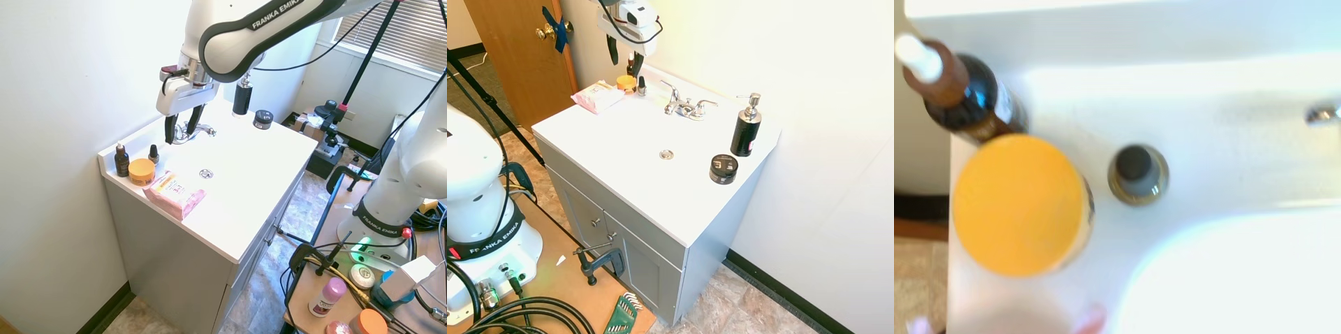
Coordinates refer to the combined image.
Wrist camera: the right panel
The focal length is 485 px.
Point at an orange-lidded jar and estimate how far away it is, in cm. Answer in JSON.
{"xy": [1018, 203], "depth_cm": 24.7}
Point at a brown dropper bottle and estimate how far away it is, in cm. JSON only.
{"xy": [960, 87], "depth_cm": 22.4}
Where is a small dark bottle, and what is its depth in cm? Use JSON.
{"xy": [1138, 172], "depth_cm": 24.3}
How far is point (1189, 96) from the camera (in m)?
0.29
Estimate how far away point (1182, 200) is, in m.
0.29
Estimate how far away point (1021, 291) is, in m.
0.30
